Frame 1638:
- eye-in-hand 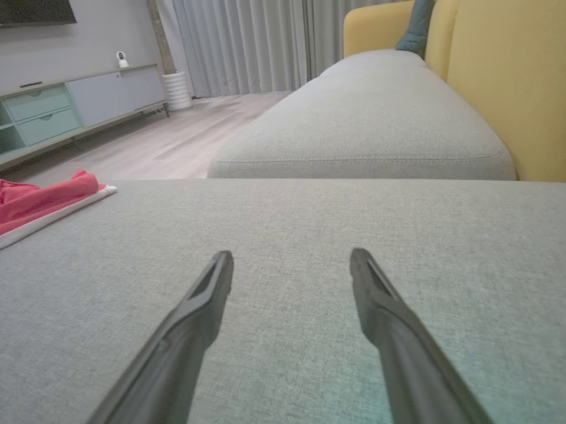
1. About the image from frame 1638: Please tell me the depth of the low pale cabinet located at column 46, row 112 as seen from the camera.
194.0 centimetres.
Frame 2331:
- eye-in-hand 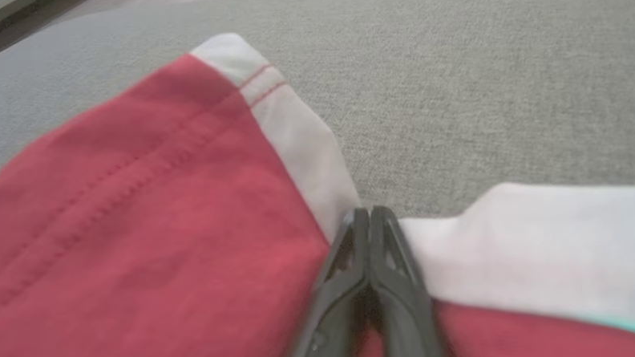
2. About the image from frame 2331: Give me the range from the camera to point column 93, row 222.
8.0 centimetres.
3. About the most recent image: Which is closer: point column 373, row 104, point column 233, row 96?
Point column 233, row 96.
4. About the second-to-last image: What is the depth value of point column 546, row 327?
12.6 centimetres.
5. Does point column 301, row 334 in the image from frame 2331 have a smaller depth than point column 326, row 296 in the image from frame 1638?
Yes.
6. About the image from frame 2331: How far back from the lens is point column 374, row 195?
11.7 centimetres.
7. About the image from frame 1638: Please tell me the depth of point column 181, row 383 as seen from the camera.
6.4 centimetres.
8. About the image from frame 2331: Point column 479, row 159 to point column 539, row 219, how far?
3.7 centimetres.
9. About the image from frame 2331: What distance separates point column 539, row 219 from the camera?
8.1 centimetres.
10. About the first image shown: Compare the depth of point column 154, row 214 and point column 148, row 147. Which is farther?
Point column 148, row 147.
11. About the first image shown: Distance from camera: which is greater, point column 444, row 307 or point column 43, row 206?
Point column 43, row 206.
